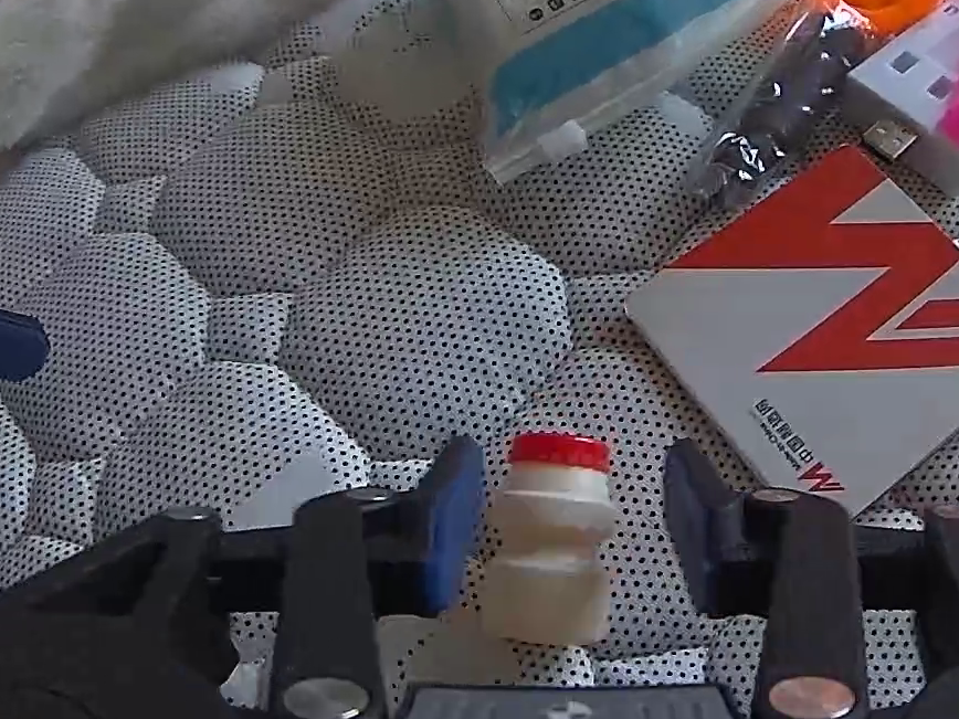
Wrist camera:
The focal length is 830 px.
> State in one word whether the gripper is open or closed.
Open
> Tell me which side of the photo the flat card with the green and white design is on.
The right side, but its design is red and white, not green.
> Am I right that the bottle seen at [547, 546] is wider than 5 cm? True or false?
false
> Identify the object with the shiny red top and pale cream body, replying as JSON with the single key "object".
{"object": "small drink bottle"}
